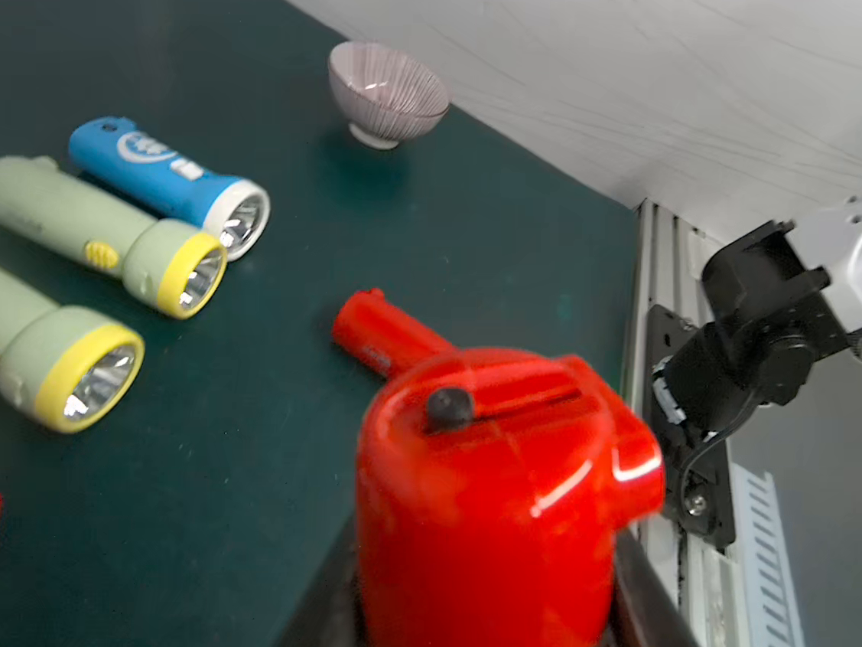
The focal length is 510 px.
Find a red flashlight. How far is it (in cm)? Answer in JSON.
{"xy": [509, 458], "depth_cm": 6.3}
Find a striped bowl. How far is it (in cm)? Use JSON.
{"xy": [371, 68], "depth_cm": 50.8}
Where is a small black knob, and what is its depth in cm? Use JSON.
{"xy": [452, 406], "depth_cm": 6.8}
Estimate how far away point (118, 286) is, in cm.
29.5
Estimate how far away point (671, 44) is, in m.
0.583
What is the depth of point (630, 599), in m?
0.075
